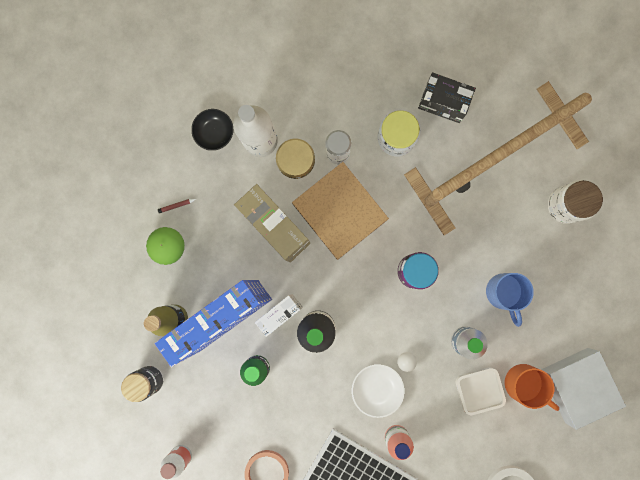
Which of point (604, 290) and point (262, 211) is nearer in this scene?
point (262, 211)

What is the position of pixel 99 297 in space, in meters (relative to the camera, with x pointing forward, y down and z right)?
(1.829, 0.126, -0.484)

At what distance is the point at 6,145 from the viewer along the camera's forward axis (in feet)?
6.07

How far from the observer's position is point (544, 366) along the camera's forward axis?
1806 mm

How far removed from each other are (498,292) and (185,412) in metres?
0.73

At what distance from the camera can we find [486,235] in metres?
1.82

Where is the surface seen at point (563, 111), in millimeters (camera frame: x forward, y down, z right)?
(1647, -254, 482)

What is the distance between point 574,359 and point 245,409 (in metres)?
0.71

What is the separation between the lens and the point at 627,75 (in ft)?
6.02

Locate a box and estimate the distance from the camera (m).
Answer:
(272, 223), 1.610 m

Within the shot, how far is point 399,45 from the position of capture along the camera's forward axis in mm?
1845

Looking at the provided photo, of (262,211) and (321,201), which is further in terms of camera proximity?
(321,201)

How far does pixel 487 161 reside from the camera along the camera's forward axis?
164.5cm

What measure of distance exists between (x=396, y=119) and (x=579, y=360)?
0.63 m

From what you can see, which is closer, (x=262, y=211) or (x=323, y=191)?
(x=262, y=211)

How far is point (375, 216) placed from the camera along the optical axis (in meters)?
1.77

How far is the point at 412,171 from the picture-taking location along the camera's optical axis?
5.969ft

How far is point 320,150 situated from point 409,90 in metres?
0.24
